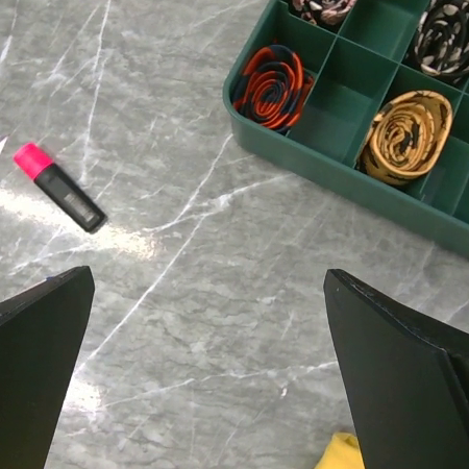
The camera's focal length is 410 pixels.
the pink-black highlighter width (real) ... 2.8 centimetres
the pink-black highlighter length estimate ... 10.9 centimetres
the pink-black highlighter range from camera ... 39.2 centimetres
